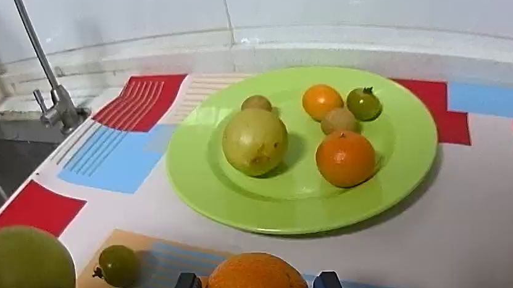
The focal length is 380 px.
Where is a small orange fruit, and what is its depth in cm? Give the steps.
Location: (321, 99)
Opposite edges: (305, 110), (336, 90)
Size in pixels = √((336 - 305)² + (110 - 90)²) = 37 px
Actual size ≈ 3.2 cm
Depth = focal length × actual size / size in pixels = 380 × 3.2 / 37 = 32.9 cm
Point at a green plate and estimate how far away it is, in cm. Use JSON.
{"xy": [290, 199], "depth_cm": 26.7}
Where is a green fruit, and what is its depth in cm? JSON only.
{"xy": [16, 263], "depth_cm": 12.2}
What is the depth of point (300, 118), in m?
0.339
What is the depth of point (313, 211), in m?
0.245
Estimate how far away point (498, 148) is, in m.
0.273
